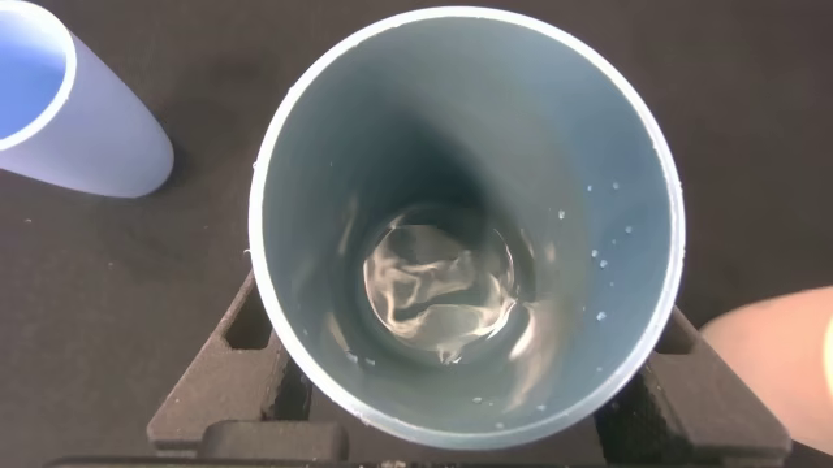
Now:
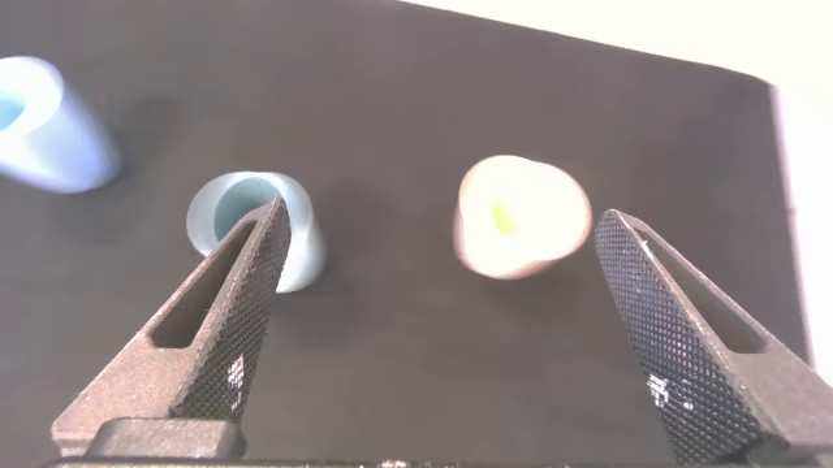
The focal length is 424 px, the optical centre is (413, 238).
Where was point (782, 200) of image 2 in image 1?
out of view
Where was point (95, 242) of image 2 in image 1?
[144, 280]
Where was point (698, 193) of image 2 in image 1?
out of view
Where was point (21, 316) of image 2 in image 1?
[45, 381]
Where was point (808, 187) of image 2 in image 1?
out of view
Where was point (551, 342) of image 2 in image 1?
out of view
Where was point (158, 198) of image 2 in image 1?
[231, 221]
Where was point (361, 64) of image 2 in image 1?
hidden
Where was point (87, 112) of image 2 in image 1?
[141, 78]
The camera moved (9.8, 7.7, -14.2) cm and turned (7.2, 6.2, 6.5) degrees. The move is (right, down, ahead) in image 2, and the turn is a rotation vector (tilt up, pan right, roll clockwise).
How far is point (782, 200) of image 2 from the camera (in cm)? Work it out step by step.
Same point in image 1: out of view, so can't triangulate
Estimated depth ~ 44.7 cm
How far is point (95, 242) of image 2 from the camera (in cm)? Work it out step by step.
Same point in image 1: (144, 280)
Lens distortion: small
Corrected for the turn = (144, 280) rotated by (-7.2, -6.2, -6.5) degrees = (77, 377)
Shift in y = 377 - 242 = 135 px
Pixels from centre = 377 - 238 = 139 px
Depth = (focal length * move down - pixels from centre * move ahead) / shift = (424 * 7.7 - 139 * (-14.2)) / 135 = (3264.8 - (-1973.8)) / 135 = 5238.6 / 135 = 38.8 cm
